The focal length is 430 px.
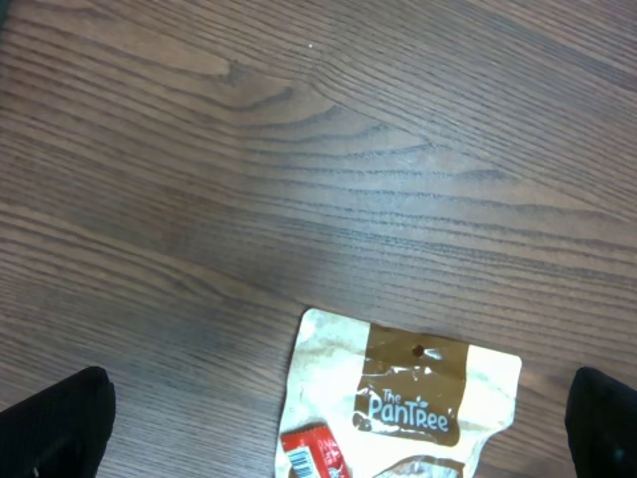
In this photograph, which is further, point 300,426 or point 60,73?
point 300,426

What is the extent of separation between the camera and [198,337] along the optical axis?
273mm

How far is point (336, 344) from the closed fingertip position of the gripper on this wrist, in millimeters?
188

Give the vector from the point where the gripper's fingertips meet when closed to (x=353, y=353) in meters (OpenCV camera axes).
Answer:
(0.021, 0.041, 0.186)

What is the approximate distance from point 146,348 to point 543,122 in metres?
0.293

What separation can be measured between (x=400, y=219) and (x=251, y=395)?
14.8 centimetres

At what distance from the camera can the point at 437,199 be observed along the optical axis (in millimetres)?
276

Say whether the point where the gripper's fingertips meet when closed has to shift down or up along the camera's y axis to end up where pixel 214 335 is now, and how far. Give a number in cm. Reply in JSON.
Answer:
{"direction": "down", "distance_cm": 2.7}

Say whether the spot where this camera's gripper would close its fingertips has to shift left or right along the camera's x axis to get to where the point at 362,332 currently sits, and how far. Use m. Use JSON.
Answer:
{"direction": "right", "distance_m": 0.027}

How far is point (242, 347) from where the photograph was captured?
10.84 inches

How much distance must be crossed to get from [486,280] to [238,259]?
0.163m

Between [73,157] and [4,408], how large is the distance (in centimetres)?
15.9

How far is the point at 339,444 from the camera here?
0.936 ft

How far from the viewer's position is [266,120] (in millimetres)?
263

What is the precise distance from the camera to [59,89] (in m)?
0.253

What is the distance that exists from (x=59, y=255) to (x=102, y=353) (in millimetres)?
65

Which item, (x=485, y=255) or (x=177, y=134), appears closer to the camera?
(x=177, y=134)

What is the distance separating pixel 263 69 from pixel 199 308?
151 mm

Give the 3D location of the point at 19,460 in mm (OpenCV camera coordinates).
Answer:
(-48, 36, 70)

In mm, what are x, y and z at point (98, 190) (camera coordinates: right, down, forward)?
(-130, -29, 260)

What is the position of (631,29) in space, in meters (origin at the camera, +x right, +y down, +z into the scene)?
(0.207, -0.139, 0.276)

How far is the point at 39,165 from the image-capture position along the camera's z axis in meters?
0.256

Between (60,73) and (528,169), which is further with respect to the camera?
(528,169)

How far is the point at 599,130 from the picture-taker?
281mm

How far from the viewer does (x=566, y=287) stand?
0.289m
